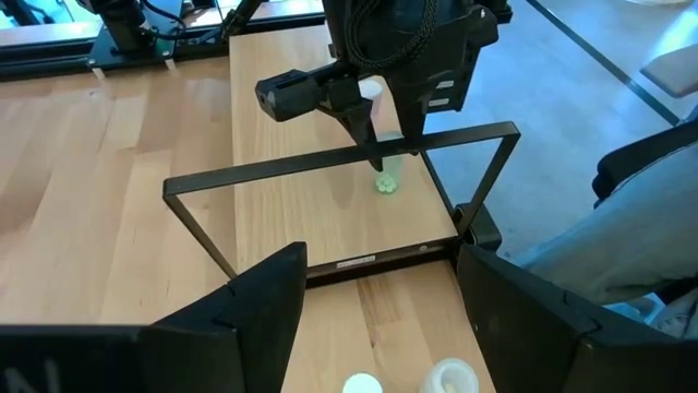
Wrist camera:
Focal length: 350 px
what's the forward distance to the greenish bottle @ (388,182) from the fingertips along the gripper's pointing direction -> 247 mm
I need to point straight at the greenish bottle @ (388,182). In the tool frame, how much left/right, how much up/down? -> 26 mm right, 51 mm down
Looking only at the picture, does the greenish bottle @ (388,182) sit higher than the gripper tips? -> yes
